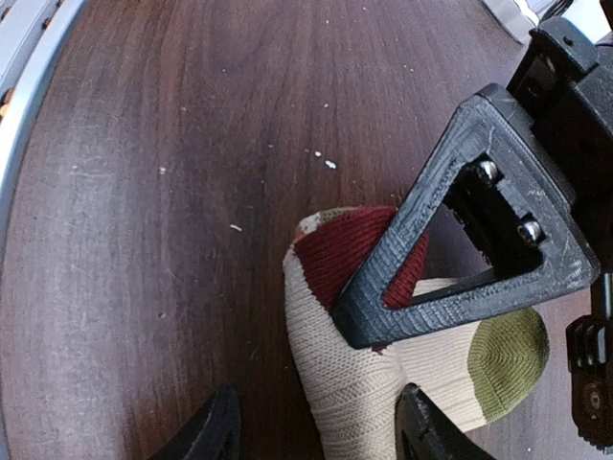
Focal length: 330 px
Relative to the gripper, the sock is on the right.
